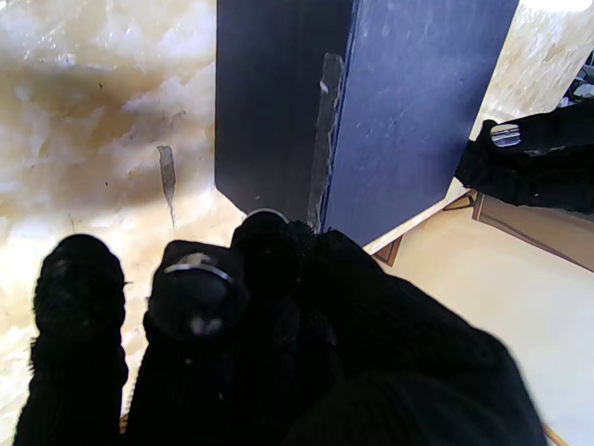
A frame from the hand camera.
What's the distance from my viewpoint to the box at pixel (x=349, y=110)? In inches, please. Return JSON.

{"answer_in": 5.4}

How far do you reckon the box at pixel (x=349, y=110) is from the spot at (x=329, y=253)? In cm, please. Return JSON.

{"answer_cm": 6.8}

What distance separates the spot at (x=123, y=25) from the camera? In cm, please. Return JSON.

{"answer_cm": 14.3}

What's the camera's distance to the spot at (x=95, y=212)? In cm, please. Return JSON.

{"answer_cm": 18.3}

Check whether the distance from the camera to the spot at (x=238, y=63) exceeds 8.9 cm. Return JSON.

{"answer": true}

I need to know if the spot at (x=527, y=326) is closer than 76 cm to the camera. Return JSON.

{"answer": true}

